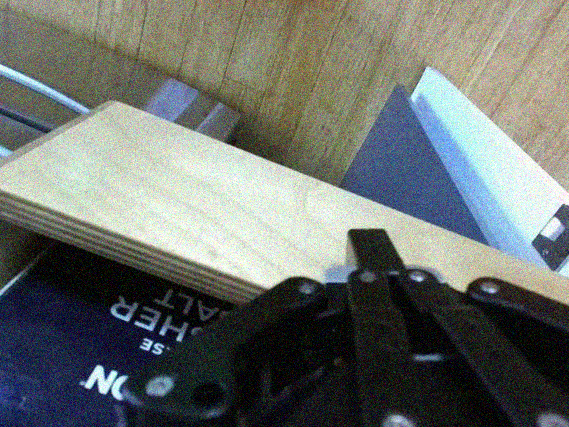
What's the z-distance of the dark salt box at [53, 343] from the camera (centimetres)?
14.6
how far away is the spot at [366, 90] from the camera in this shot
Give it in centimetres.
137.9
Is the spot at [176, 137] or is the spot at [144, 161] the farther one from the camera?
spot at [176, 137]
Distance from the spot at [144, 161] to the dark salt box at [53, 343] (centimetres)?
8.2
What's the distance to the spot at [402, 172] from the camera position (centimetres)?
89.3
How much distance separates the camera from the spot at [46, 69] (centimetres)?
121.3
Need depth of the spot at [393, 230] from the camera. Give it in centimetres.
21.5
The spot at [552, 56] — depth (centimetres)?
128.9
